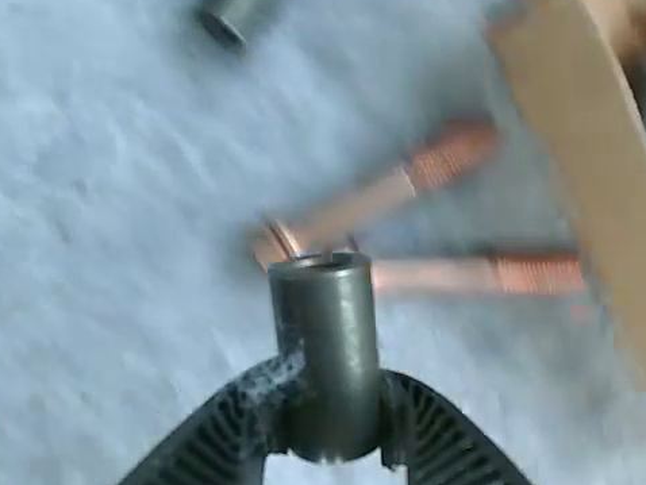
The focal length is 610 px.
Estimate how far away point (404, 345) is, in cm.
17.3
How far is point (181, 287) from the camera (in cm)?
16.2
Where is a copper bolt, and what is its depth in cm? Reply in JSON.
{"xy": [466, 143], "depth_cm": 16.8}
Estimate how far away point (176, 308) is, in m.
0.162
